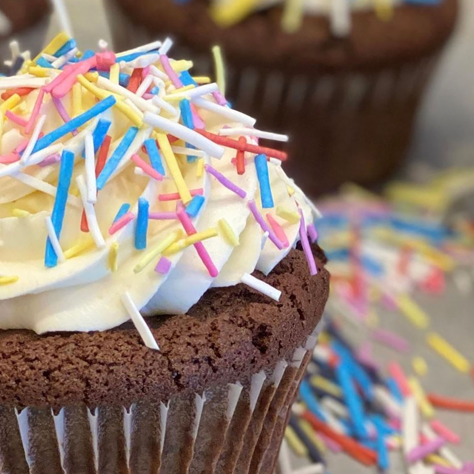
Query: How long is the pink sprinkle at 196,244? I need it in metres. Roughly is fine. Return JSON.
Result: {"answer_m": 0.01}
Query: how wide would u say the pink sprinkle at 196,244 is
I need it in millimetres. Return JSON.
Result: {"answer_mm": 2}
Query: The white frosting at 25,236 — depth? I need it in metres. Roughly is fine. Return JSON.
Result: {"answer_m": 0.17}
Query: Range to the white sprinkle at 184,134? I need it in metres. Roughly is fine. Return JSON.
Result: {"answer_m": 0.17}
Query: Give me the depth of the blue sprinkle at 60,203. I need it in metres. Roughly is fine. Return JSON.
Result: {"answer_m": 0.17}
